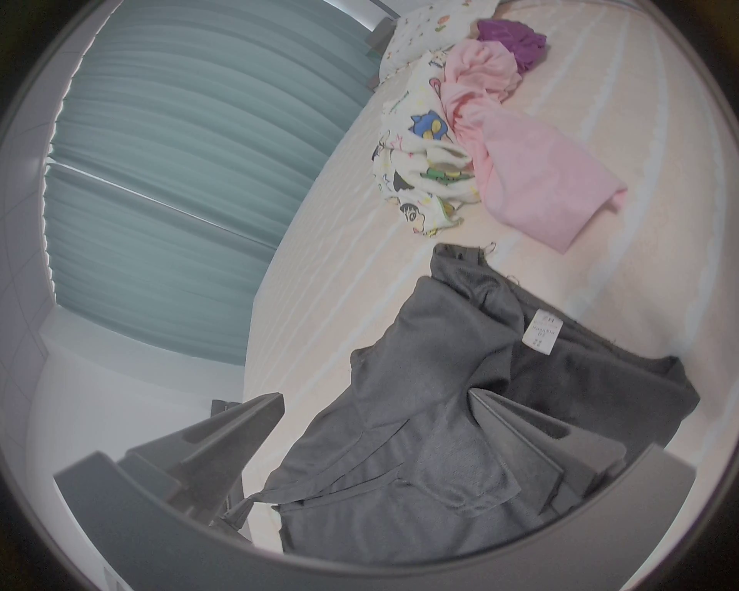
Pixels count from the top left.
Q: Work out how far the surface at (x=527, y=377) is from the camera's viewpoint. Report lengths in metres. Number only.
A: 0.098
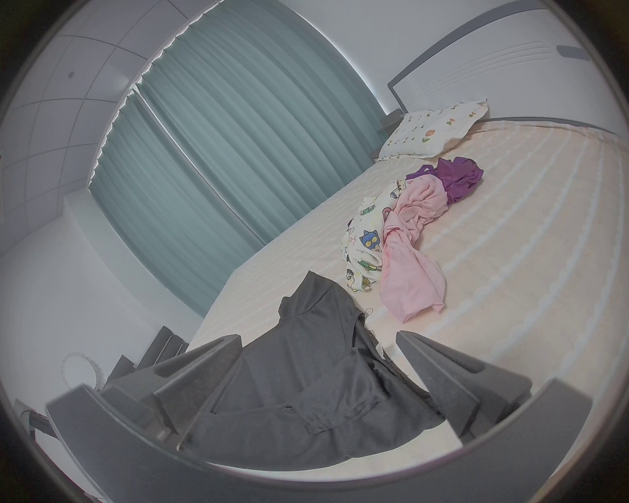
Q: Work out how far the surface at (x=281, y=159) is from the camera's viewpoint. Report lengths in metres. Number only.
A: 1.382
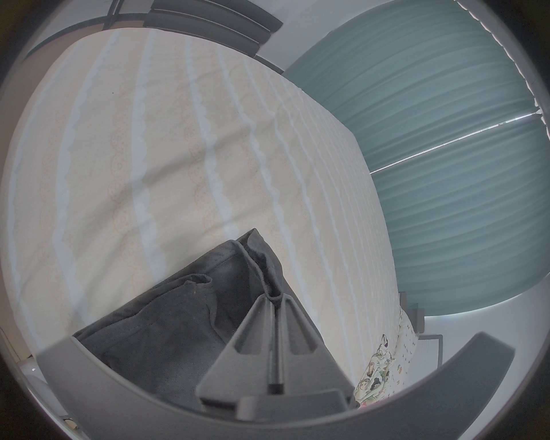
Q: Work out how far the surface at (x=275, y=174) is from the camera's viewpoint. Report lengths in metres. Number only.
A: 0.223
